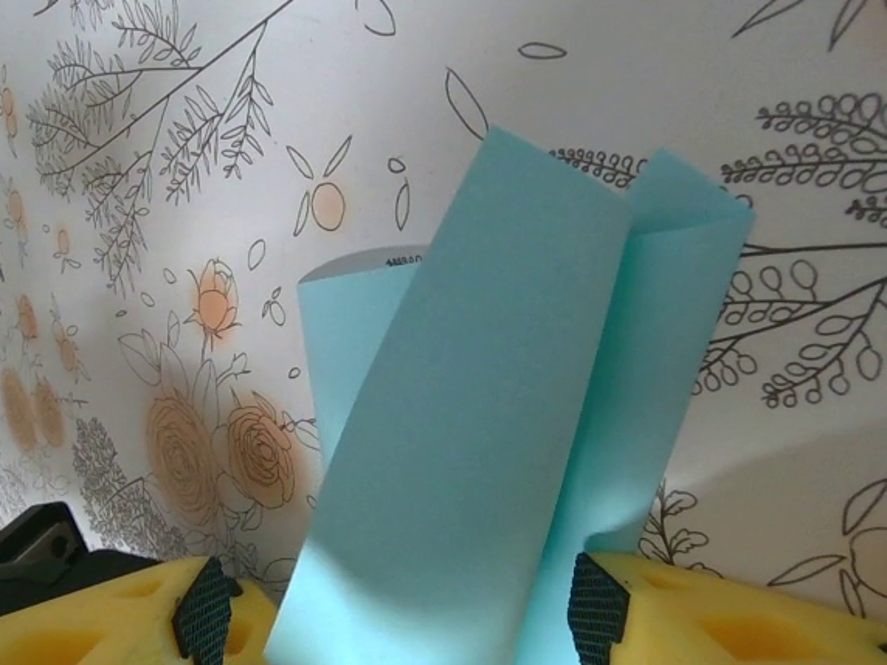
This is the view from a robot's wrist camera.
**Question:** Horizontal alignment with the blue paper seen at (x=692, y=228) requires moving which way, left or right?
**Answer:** Right.

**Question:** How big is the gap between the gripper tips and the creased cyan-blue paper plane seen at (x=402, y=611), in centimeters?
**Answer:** About 0.9 centimeters.

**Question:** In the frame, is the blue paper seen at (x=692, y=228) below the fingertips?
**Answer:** No.

